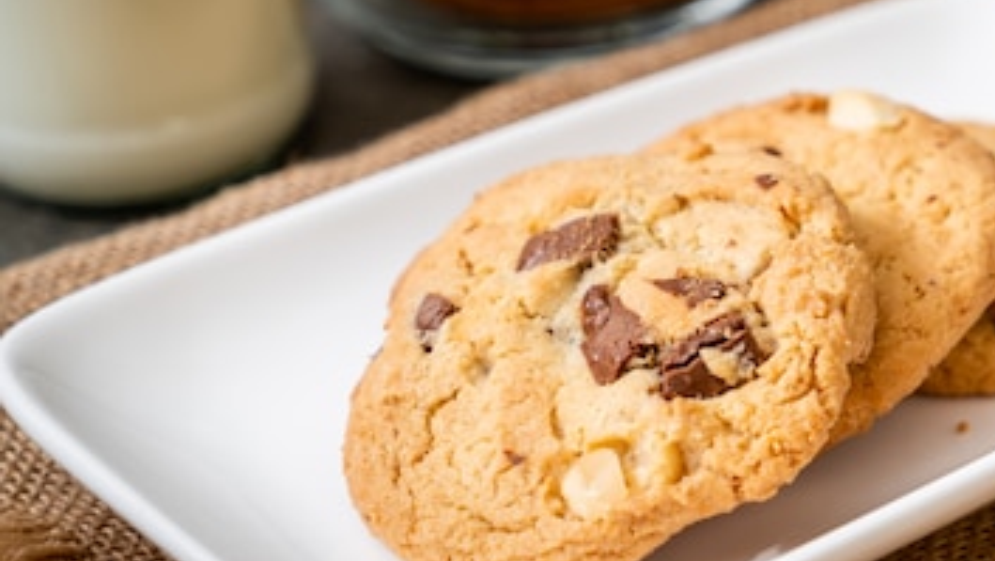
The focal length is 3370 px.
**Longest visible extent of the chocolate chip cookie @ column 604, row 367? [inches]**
around 2.9 in

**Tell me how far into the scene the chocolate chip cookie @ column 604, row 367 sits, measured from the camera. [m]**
around 0.440 m

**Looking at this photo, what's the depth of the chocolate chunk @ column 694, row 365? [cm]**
around 43.7 cm

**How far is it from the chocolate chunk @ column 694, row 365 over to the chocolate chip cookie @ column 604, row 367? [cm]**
around 1.2 cm

